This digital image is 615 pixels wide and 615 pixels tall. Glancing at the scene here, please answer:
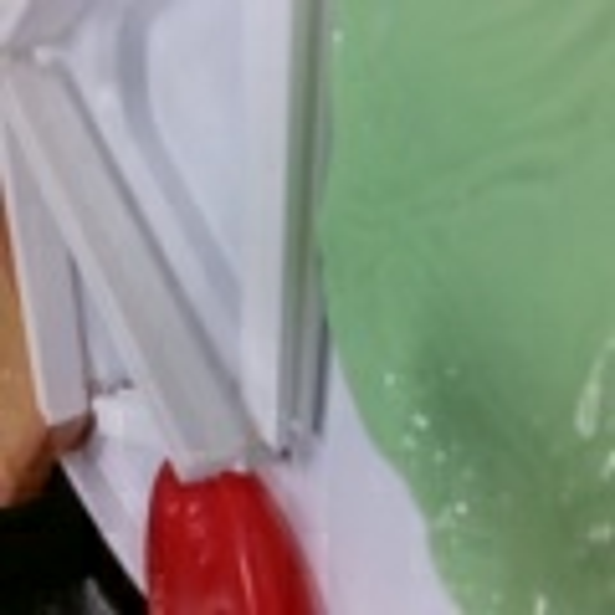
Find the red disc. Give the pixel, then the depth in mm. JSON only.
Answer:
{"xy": [222, 540], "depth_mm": 144}

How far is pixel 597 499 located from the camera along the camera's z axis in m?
0.061

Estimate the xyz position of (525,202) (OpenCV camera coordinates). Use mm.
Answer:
(15, -10, 61)

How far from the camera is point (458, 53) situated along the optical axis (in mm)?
65

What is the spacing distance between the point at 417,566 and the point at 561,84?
73 millimetres

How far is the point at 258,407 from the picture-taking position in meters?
0.119

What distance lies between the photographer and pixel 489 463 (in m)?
0.074

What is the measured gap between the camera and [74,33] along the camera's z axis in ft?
0.455

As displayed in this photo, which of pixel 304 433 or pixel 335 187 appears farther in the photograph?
pixel 304 433

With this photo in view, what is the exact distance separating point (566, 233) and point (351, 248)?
3.6 cm

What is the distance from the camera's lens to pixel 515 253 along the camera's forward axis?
64 millimetres

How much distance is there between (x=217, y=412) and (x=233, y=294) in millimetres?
20

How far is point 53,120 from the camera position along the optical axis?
0.451ft

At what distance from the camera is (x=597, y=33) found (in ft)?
0.169

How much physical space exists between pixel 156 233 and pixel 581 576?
9.3 cm

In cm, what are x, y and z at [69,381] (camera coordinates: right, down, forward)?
(-6.3, 1.2, 18.7)

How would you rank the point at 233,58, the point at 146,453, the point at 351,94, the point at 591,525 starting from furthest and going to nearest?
1. the point at 146,453
2. the point at 233,58
3. the point at 351,94
4. the point at 591,525

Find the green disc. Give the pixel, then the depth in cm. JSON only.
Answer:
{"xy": [474, 320], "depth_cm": 7.1}

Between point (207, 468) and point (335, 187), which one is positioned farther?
point (207, 468)
